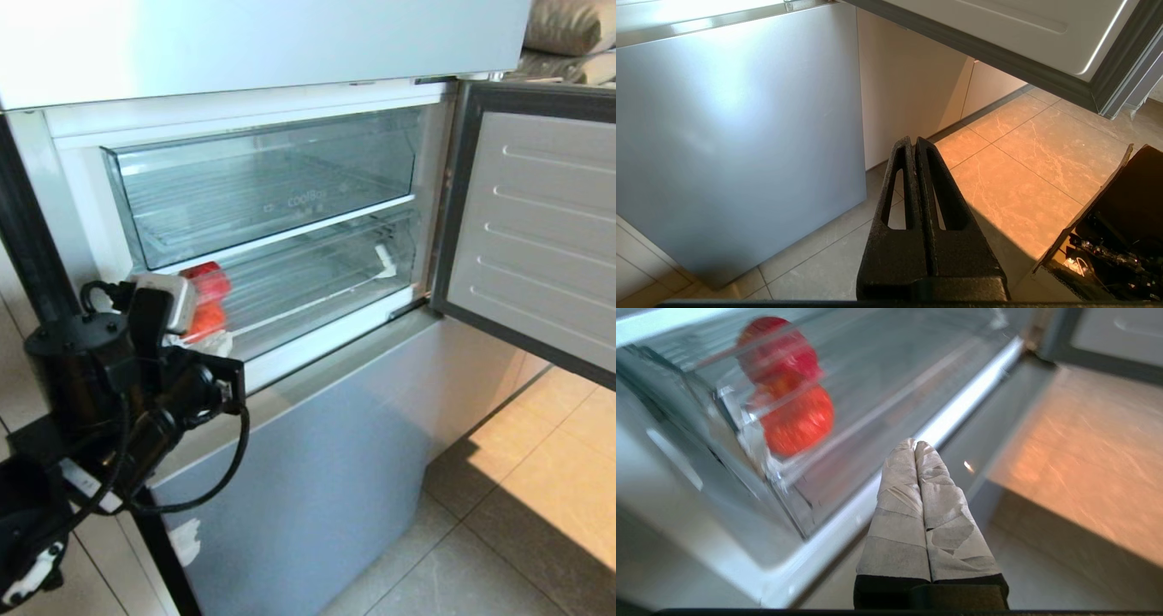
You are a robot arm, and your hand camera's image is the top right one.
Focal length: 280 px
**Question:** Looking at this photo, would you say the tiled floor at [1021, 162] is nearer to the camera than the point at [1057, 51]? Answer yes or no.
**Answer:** No.

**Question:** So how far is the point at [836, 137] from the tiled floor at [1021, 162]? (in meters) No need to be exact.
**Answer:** 0.94 metres.

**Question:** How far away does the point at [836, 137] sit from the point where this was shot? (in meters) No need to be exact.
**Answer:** 0.84 metres.

